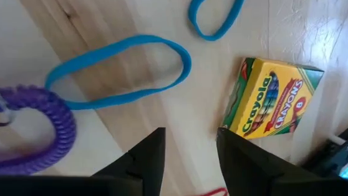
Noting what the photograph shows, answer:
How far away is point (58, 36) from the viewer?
0.090 metres

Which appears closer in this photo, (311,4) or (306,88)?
(311,4)

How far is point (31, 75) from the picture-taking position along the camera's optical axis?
0.299 ft

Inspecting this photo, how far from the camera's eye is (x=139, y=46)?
0.358 ft

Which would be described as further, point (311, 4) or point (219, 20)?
point (311, 4)

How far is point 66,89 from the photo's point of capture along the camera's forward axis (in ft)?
0.330

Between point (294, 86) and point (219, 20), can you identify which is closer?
point (219, 20)

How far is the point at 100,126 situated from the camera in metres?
0.119

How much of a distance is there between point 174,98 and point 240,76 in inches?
2.26

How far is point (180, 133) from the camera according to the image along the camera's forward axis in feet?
0.507

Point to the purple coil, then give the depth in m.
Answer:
(26, 131), 0.097 m

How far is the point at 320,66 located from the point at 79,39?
228mm

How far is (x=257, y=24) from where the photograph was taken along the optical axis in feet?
0.469

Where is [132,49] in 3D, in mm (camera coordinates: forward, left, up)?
(108, 22, 26)

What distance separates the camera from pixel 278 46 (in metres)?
0.164

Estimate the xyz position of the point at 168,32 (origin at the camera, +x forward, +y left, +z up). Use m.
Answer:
(0.114, 0.003, 0.036)

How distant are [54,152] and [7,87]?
0.038m

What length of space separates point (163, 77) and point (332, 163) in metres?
0.329
